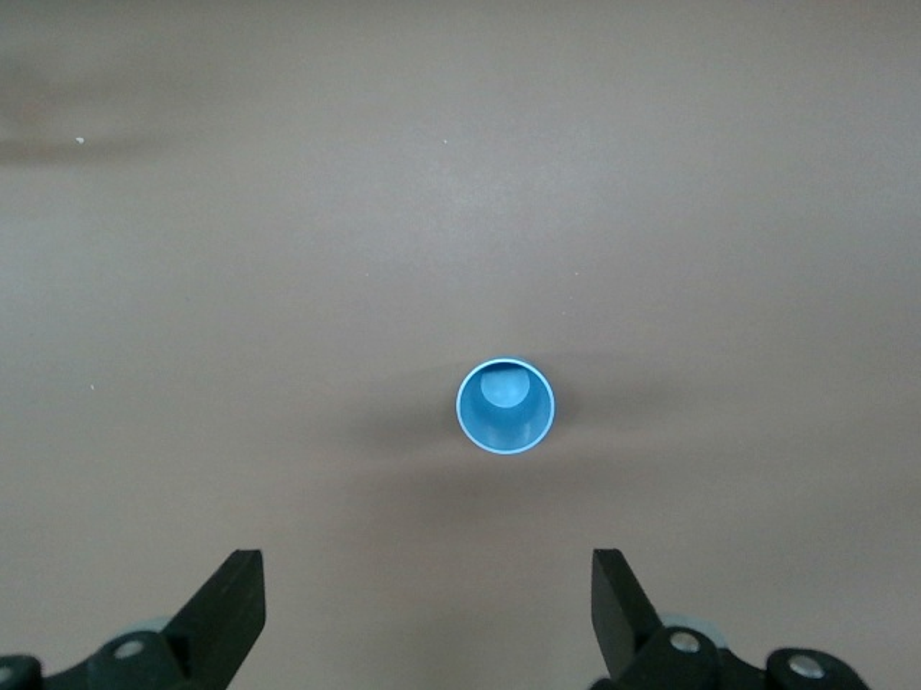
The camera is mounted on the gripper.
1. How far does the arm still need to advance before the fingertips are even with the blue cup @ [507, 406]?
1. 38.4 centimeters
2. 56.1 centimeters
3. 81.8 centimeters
1
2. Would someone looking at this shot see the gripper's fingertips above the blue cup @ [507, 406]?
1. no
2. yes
1
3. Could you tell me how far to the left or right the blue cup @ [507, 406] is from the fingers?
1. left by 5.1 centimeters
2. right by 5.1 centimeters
2
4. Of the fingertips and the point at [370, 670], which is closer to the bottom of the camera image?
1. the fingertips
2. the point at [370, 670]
2
